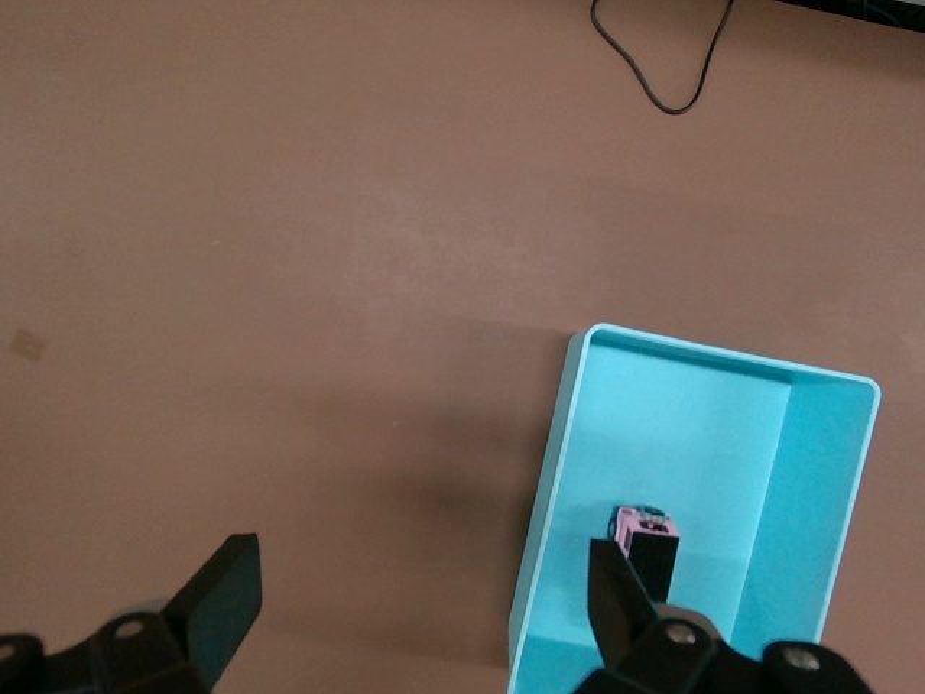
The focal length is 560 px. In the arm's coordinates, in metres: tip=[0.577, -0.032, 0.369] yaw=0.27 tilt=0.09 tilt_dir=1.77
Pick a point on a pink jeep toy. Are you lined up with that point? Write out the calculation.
Pink jeep toy: pixel (635, 528)
Where the gripper would land: (449, 401)
Gap right in the picture ≈ 0.162 m
Gap up in the picture ≈ -0.110 m
Picture right, in the arm's axes = (cos(yaw), sin(yaw)) = (cos(0.27), sin(0.27)) = (0.964, 0.267)
Picture up, in the arm's axes = (-sin(yaw), cos(yaw)) = (-0.267, 0.964)
Move = gap right × picture right + gap up × picture up = 0.162 × (0.964, 0.267) + (-0.110) × (-0.267, 0.964) = (0.186, -0.063) m
Goal = tip + move = (0.577, -0.032) + (0.186, -0.063) = (0.763, -0.095) m
Distance to move = √(0.186² + (-0.063)²) = 0.196 m
Lined up (within 0.02 m)? 0.196 ≥ 0.02, so no
